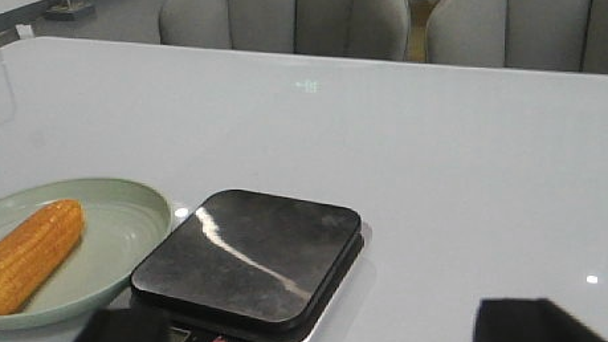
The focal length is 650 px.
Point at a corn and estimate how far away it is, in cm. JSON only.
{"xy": [12, 268], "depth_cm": 48.2}
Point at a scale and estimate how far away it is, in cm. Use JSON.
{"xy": [248, 273], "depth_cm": 45.6}
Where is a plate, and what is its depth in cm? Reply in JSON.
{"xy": [127, 215], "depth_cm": 58.8}
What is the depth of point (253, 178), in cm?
66.0
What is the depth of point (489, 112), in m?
0.766
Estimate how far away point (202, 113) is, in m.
0.822
